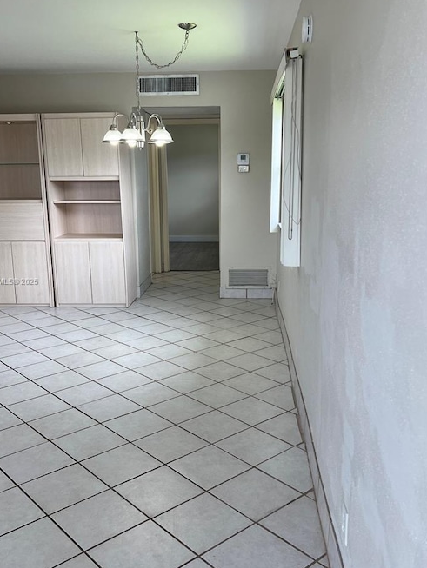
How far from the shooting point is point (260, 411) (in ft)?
10.9

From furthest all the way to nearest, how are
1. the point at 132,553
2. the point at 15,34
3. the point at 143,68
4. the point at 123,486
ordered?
the point at 143,68 > the point at 15,34 > the point at 123,486 > the point at 132,553

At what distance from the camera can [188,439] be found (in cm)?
300

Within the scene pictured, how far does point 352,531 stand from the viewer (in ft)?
5.51

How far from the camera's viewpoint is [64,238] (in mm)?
5879

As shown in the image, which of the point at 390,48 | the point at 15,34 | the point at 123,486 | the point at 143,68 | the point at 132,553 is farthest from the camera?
the point at 143,68

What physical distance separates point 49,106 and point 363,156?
518 cm

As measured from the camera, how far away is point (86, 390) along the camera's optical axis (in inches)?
145

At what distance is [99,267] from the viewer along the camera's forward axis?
5.81 meters

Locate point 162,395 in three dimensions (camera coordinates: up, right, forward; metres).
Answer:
(-0.76, -0.35, 3.57)

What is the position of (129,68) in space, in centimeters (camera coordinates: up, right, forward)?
(228, -89, 552)

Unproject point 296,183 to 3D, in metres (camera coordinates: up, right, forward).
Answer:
(0.60, 0.49, 3.15)

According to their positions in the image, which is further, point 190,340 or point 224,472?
point 190,340

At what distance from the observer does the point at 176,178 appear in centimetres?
1115

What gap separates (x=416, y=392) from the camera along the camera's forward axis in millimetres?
1056

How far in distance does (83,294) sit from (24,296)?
0.67 m

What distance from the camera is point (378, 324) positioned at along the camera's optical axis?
1360 mm

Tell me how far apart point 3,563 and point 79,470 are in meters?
0.67

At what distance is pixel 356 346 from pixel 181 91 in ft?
15.8

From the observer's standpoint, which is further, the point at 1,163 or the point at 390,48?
the point at 1,163

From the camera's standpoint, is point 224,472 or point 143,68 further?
point 143,68

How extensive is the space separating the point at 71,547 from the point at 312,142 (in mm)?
2205

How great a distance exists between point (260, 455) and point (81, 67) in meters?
4.47
